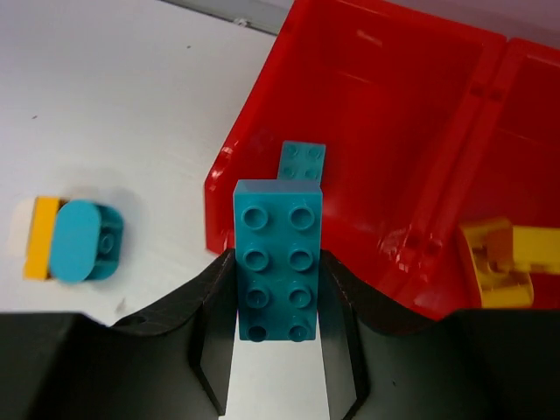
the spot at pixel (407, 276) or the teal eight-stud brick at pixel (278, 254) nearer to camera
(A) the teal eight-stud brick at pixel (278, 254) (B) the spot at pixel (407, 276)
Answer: (A)
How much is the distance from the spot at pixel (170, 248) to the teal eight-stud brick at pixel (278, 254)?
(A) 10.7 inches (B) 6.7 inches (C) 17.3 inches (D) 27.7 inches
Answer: (B)
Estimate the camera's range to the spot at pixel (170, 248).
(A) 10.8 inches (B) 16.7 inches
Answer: (A)
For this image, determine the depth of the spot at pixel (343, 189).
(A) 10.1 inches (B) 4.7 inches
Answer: (A)
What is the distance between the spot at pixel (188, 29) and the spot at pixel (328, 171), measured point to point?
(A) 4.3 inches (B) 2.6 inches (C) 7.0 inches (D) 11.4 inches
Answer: (C)
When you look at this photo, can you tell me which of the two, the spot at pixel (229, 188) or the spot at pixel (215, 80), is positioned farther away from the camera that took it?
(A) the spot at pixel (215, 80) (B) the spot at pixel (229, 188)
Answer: (A)
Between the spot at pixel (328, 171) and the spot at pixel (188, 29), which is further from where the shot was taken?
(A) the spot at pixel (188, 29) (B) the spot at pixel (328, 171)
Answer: (A)
